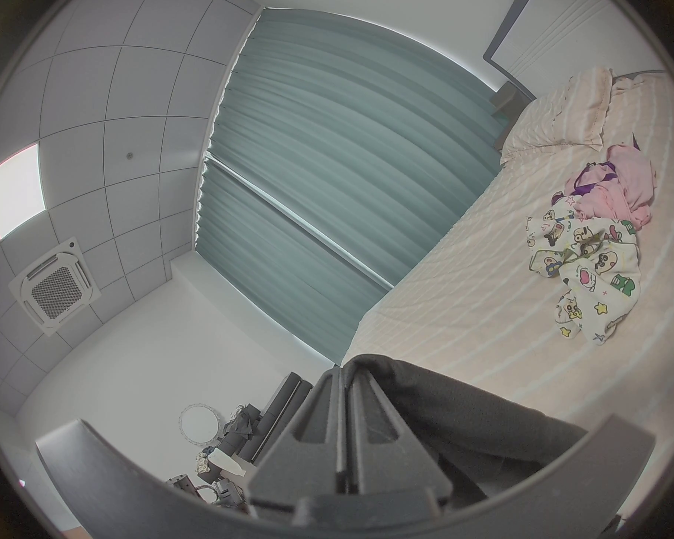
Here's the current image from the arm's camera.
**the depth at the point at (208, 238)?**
248.4 centimetres

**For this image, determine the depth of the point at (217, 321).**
247.3 centimetres

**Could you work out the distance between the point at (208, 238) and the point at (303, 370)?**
229.2 centimetres

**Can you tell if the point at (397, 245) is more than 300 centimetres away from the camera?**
No

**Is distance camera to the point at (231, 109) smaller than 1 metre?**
No

